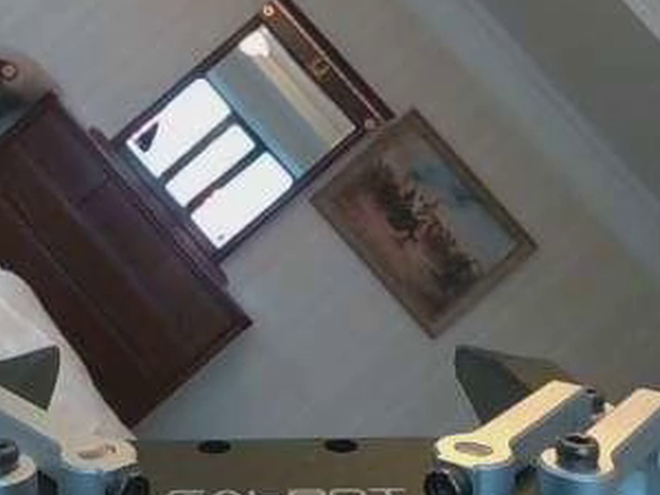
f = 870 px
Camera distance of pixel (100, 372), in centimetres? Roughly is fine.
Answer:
About 319 centimetres
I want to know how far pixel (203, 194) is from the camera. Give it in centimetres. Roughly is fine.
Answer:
About 366 centimetres
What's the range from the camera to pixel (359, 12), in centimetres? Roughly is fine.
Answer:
About 375 centimetres
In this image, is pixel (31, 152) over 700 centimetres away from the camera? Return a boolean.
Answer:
False
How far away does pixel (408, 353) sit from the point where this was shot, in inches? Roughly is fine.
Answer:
About 151 inches
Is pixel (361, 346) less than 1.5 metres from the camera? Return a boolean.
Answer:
False
